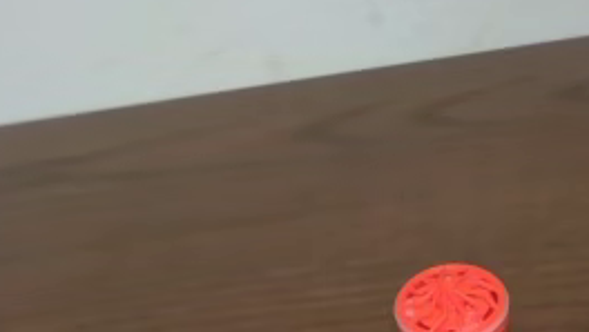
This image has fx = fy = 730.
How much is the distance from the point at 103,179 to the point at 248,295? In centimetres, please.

18.9 cm

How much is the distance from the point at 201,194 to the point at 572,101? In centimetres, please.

26.4 cm

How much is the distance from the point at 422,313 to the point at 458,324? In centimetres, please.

1.7 cm

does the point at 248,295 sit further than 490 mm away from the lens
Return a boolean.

False

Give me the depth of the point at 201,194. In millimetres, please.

492 mm

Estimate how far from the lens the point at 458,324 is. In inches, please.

12.0 in

